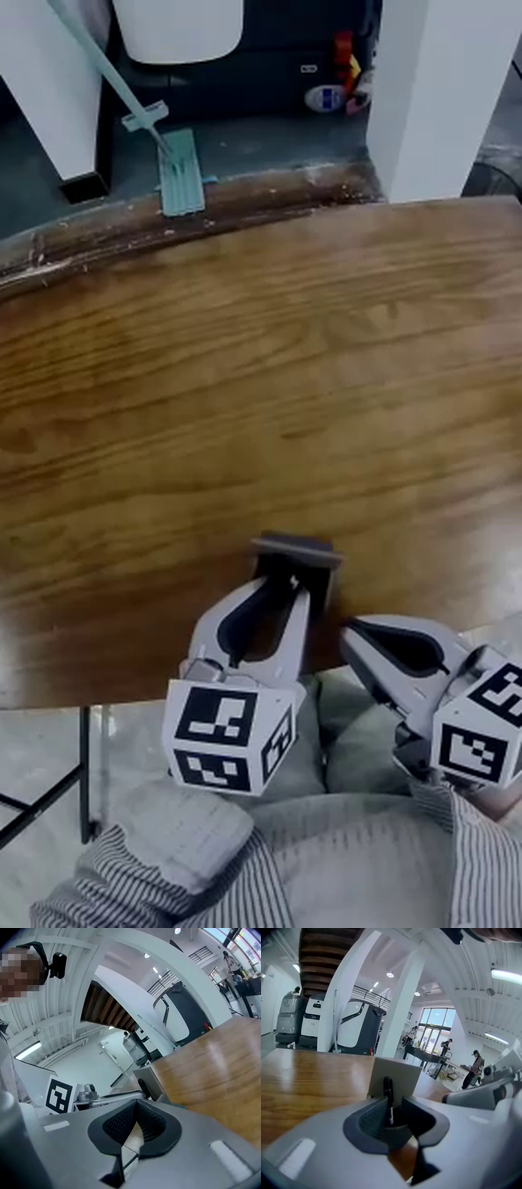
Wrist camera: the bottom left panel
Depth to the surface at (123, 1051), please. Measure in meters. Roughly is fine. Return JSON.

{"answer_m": 4.3}

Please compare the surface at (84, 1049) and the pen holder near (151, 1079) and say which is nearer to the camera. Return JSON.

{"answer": "pen holder near (151, 1079)"}

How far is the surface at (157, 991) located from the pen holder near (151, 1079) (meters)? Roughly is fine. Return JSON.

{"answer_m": 6.9}

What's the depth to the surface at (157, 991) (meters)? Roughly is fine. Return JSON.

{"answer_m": 4.5}

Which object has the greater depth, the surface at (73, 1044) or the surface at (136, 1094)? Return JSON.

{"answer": "surface at (73, 1044)"}

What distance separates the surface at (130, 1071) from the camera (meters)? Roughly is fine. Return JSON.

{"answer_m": 3.8}

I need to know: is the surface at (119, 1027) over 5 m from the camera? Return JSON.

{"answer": false}

